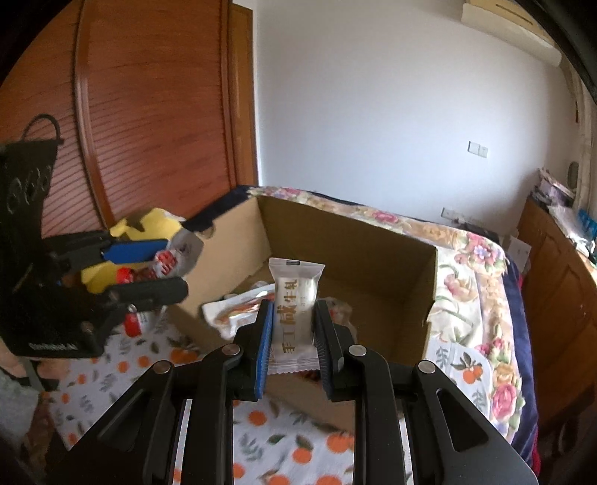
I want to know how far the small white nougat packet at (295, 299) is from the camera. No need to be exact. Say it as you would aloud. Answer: eleven centimetres
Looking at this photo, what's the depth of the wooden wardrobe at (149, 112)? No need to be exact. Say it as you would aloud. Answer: sixty-one centimetres
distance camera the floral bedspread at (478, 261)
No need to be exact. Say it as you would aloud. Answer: seventy-nine centimetres
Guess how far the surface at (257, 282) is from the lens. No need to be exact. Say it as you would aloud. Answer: thirty-seven centimetres
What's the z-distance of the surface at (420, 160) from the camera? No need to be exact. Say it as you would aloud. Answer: one hundred forty-nine centimetres
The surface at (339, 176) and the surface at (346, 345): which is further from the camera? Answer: the surface at (339, 176)
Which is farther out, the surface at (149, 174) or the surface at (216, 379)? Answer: the surface at (149, 174)
